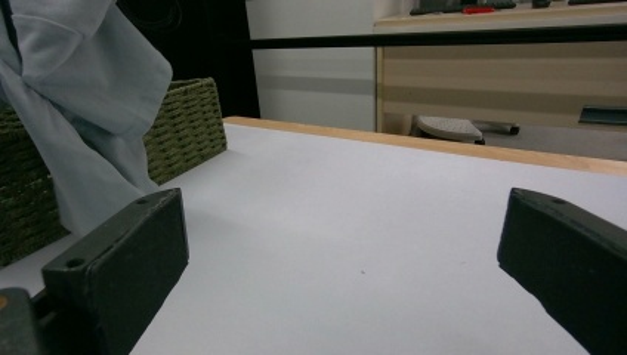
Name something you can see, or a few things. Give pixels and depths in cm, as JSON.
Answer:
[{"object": "hanging cloth", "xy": [80, 96], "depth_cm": 28.2}, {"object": "basket", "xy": [187, 124], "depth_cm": 47.1}]

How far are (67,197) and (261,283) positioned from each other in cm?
19.8

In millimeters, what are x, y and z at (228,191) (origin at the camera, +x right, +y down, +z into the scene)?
(-111, 19, 421)

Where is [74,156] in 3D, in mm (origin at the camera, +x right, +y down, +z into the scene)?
(-209, -19, 280)

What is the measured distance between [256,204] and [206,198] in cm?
7.1

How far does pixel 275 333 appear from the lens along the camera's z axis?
0.229m

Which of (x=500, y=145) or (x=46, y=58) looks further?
(x=500, y=145)

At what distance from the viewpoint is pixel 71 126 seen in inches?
11.26

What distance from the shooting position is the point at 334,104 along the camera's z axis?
171.7 cm

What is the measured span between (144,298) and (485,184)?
39.2 cm

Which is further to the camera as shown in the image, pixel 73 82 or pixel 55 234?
pixel 55 234

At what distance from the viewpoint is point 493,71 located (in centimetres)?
128.4

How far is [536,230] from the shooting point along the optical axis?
0.077 meters

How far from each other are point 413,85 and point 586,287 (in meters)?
1.564

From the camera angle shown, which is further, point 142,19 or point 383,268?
point 142,19

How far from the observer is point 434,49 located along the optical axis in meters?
1.376

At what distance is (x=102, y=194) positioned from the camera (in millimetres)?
300

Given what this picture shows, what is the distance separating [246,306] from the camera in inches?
9.94
